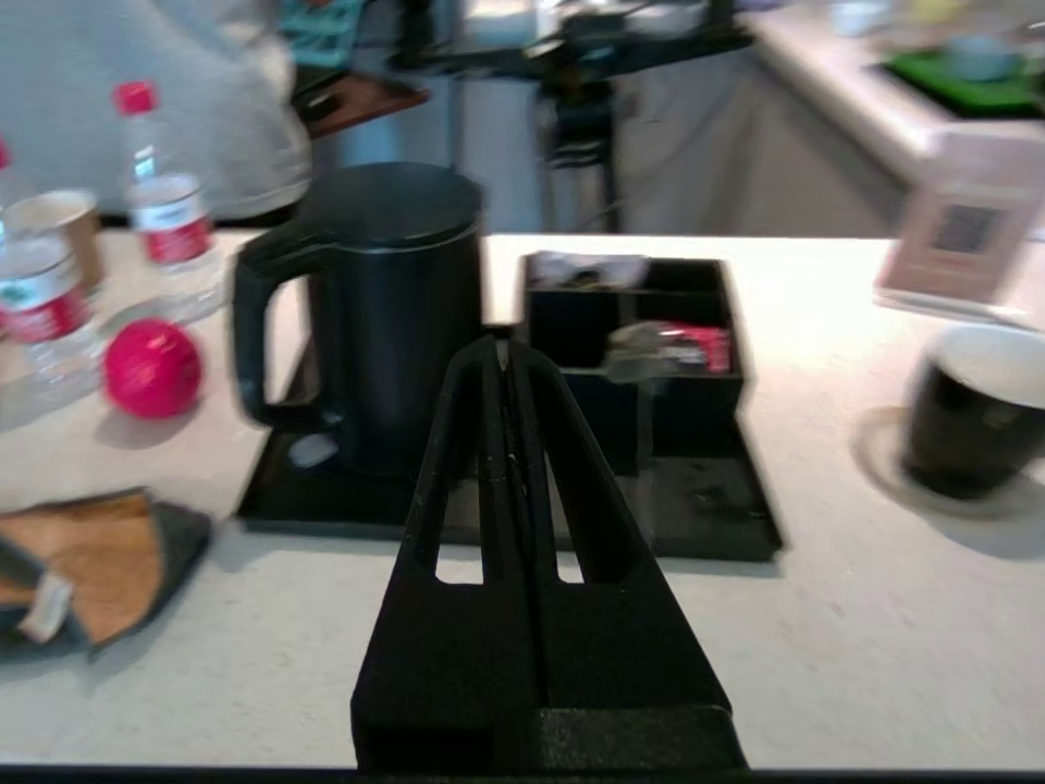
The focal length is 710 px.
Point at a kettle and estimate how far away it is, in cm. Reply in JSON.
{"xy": [397, 317], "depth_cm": 43.6}
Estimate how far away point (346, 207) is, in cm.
43.7
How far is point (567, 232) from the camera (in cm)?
177.5
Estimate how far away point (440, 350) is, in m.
0.464
